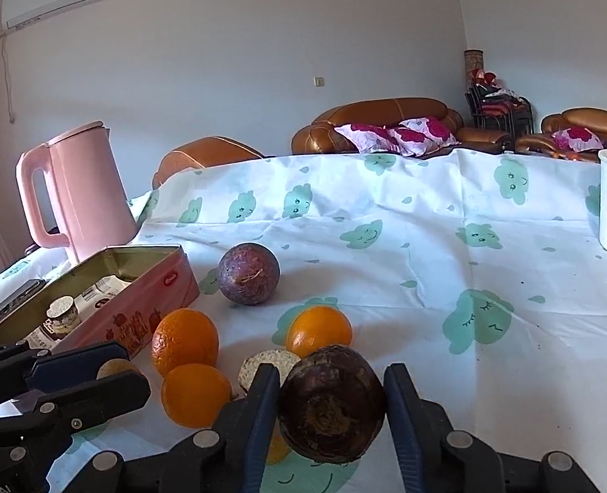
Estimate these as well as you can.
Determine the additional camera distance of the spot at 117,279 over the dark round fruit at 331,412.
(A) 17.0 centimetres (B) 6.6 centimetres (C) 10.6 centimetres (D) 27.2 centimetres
(D)
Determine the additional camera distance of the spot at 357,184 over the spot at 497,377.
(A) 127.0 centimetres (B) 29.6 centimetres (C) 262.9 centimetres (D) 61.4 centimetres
(B)
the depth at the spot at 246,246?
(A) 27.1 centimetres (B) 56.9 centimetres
(A)
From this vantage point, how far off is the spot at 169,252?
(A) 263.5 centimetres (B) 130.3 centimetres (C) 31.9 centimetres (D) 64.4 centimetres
(C)
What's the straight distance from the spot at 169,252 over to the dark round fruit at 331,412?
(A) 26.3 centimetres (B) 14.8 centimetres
(A)
